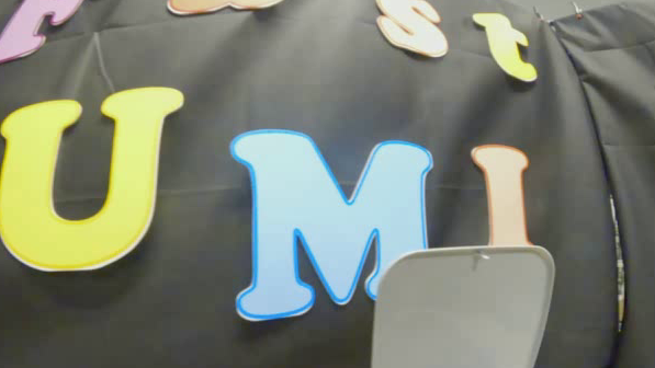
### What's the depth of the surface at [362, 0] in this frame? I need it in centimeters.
~73.8 cm

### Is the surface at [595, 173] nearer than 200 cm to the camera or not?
yes

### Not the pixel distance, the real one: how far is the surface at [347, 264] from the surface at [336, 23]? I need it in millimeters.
~565 mm

